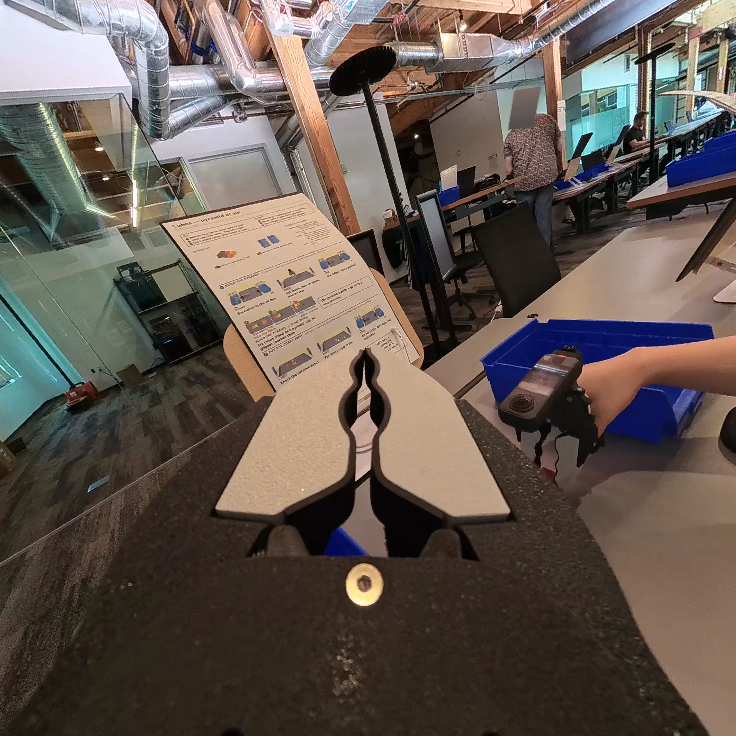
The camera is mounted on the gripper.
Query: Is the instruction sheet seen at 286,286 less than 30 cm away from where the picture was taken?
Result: no
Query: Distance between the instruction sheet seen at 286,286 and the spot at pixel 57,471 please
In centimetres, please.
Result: 421.1 cm
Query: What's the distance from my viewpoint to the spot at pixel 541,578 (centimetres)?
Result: 5.4 cm
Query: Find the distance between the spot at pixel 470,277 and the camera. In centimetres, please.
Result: 454.4 cm
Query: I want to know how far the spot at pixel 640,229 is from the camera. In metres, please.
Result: 1.553 m
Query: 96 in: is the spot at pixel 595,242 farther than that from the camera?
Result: yes
